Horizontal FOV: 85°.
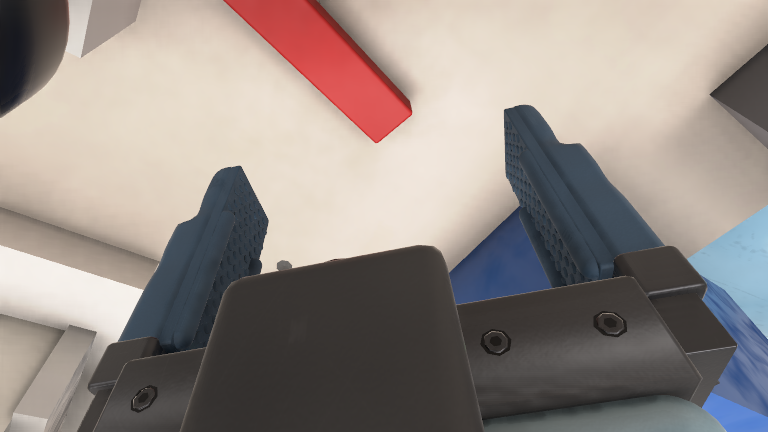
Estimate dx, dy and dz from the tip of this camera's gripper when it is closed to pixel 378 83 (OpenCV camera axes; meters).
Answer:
(0.000, -0.056, 0.074)

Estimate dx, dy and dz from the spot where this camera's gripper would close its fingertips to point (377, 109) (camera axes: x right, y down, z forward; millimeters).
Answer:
(-1, -44, 84)

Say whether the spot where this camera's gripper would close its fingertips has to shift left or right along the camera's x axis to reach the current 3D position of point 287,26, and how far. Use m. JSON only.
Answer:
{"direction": "left", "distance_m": 0.046}

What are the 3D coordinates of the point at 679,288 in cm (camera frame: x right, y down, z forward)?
(5.4, 1.3, 7.7)

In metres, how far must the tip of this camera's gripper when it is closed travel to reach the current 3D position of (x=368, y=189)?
0.142

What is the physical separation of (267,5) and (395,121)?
90 millimetres

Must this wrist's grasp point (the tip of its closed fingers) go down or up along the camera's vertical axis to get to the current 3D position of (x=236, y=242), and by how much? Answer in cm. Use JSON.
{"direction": "down", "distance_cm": 2.6}

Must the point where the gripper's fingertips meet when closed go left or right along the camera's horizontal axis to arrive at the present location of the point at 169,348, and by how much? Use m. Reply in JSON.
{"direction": "left", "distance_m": 0.047}

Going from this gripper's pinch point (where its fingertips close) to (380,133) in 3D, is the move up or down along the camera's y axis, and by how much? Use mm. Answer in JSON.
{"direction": "up", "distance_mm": 32}

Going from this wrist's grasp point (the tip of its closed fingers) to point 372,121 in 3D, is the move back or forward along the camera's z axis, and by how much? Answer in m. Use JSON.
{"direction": "forward", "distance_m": 0.088}

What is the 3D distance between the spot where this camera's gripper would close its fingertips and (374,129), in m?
0.098

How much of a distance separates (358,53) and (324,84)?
0.025 meters

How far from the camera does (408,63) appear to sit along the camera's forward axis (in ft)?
0.798

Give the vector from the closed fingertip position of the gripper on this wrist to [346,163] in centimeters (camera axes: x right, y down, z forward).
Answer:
(-2.3, -1.8, 12.7)

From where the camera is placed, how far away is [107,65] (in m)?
0.236

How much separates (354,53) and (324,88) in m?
0.025

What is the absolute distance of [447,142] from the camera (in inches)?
10.93

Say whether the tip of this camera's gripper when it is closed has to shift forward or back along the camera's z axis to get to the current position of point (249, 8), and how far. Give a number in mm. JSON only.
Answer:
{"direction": "forward", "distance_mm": 47}

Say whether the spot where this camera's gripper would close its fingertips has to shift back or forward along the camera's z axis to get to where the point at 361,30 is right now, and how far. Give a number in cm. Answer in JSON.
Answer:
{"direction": "forward", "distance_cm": 7.3}

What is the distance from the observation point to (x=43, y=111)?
251mm
